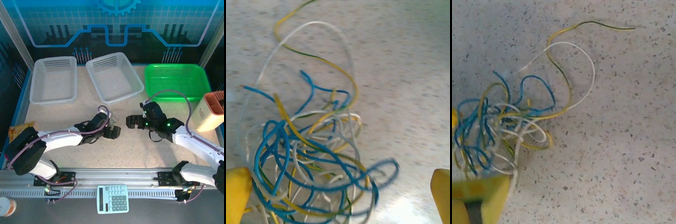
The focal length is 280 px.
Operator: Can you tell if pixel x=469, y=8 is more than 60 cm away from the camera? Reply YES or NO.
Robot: NO.
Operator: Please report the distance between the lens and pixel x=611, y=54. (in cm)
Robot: Approx. 25.1 cm.
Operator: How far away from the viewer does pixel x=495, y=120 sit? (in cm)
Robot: Approx. 28.6 cm.
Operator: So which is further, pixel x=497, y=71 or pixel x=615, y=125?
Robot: Pixel x=497, y=71.
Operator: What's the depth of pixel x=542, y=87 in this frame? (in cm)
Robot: Approx. 27.8 cm.
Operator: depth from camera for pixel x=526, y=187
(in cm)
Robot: Approx. 26.1 cm.
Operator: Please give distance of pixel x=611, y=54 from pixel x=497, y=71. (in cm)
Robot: Approx. 12.9 cm.
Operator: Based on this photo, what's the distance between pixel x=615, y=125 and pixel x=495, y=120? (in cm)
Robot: Approx. 12.2 cm.
